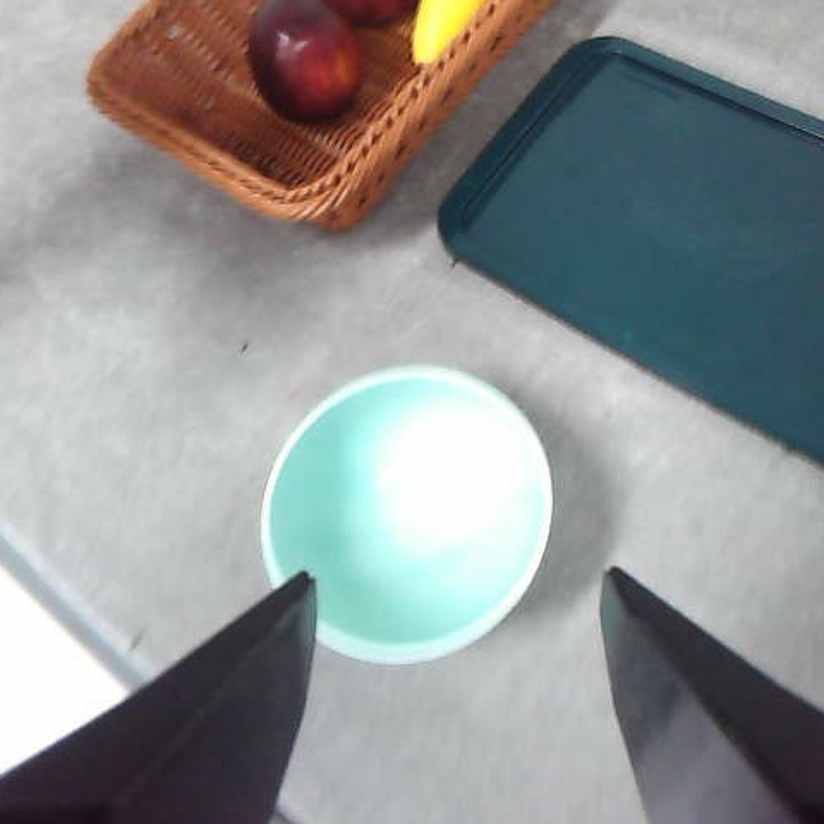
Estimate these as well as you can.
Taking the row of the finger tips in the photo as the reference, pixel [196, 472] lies above it.
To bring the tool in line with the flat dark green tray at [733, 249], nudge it right.
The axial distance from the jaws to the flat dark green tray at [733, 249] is 281 millimetres.
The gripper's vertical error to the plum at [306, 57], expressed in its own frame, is 98 millimetres up.
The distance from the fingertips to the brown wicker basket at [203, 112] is 442 millimetres.
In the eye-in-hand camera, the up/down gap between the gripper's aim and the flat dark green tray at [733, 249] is 7 millimetres up.
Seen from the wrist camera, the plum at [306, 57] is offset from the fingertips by 80 millimetres left.
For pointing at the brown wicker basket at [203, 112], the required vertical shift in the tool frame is up.
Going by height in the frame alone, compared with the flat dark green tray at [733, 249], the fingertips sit lower.
